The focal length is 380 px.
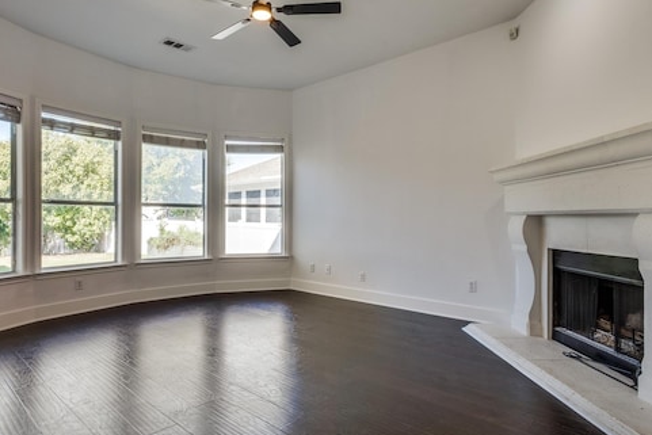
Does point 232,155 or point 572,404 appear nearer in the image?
point 572,404

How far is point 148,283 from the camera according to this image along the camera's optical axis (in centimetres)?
512

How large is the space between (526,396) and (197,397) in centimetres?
216

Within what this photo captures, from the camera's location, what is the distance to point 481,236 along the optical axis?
410 centimetres

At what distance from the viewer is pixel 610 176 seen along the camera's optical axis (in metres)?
2.44

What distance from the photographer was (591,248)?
9.43ft

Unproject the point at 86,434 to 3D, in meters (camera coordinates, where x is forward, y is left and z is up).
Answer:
(2.00, 1.30, -1.17)

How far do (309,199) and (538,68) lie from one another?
3.39 metres

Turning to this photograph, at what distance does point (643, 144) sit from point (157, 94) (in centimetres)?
529

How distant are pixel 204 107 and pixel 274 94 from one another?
3.68ft

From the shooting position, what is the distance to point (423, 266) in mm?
4579

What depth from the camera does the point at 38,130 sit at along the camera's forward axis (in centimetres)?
402

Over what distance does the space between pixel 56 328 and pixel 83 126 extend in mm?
2383

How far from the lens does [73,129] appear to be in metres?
4.42

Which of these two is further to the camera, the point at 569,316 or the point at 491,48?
the point at 491,48

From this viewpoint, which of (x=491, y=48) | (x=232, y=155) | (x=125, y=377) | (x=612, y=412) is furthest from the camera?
(x=232, y=155)

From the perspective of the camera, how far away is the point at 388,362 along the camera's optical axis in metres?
3.06

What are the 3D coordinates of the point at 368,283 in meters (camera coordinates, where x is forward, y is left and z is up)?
(5.13, -0.56, -0.90)

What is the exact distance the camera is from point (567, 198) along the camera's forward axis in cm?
285

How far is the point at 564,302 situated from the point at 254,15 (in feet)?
11.6

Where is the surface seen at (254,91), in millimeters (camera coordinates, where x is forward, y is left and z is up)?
(5831, 1137, 1980)

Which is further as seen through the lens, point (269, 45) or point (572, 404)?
point (269, 45)

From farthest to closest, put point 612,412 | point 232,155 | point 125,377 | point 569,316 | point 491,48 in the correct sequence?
point 232,155 > point 491,48 > point 569,316 > point 125,377 > point 612,412
